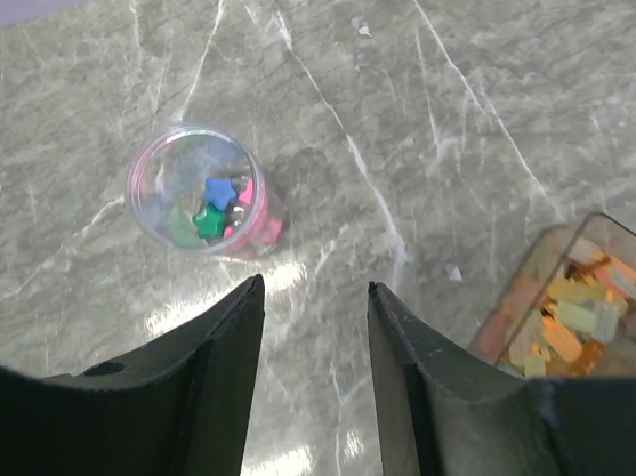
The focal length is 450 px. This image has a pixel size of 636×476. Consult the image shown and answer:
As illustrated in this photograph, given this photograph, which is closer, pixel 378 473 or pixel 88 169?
pixel 378 473

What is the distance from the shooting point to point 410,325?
10.3cm

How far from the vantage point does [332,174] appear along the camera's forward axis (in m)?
0.327

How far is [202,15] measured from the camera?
34.0 cm

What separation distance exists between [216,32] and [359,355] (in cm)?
26.2

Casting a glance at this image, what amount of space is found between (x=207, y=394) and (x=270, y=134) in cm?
26.9

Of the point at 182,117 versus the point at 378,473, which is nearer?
the point at 378,473

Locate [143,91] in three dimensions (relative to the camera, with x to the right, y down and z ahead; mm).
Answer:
(-130, -109, 336)

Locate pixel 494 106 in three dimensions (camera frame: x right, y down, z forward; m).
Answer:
(0.132, -0.098, 0.328)

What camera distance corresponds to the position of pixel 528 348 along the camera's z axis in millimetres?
302

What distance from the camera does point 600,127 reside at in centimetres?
32.4

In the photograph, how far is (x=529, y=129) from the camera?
1.068 ft

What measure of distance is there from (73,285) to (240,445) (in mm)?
260

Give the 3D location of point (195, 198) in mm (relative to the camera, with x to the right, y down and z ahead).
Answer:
(-87, -29, 324)

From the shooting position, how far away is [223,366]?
0.096m

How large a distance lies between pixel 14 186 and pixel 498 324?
0.360 meters

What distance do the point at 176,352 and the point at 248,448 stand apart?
25.8 cm

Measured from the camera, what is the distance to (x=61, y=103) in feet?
1.105

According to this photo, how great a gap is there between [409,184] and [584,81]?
15.6 centimetres

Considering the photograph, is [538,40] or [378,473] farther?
[538,40]

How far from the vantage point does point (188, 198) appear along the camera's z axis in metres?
0.322
